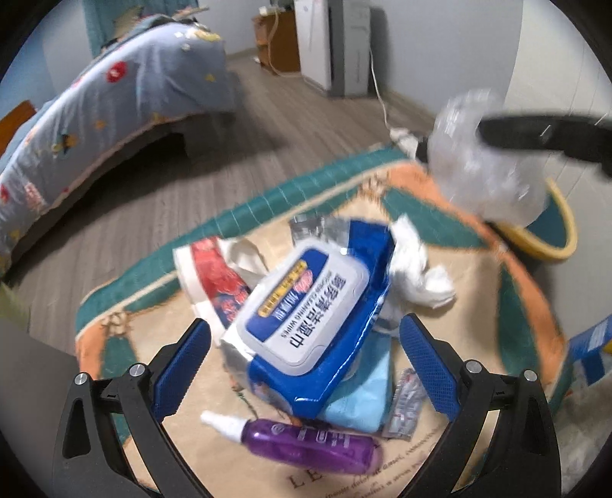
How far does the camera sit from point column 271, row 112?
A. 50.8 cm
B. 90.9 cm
B. 90.9 cm
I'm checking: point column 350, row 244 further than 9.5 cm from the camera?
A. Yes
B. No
A. Yes
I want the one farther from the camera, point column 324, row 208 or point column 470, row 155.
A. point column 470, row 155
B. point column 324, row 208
B. point column 324, row 208
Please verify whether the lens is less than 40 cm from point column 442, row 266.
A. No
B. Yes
B. Yes
